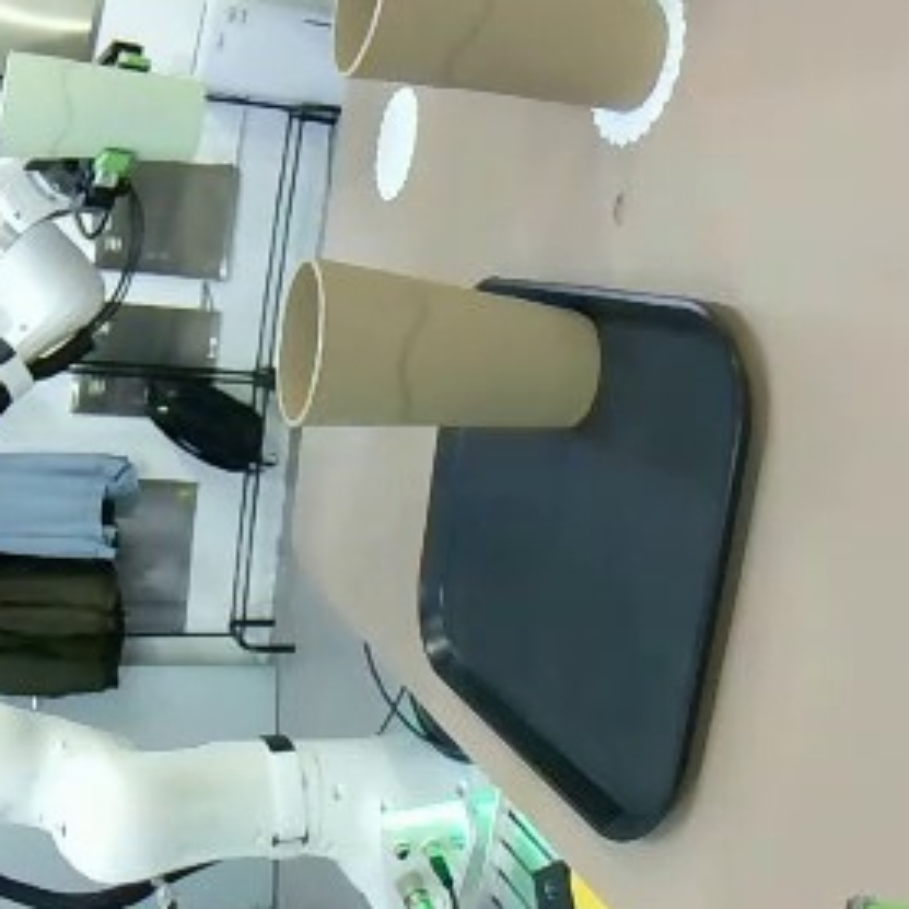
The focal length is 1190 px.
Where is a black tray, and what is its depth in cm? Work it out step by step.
Pixel: (575, 559)
Opposite edges: (539, 773), (619, 294)
Span in pixels = √((619 − 539)² + (773 − 294)²) = 486 px
Real span ≈ 26.3 cm
Depth = focal length × real span / span in pixels = 1190 × 26.3 / 486 = 64.4 cm
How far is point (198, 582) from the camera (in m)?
4.529
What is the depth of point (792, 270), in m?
0.476
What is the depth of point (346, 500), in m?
1.035
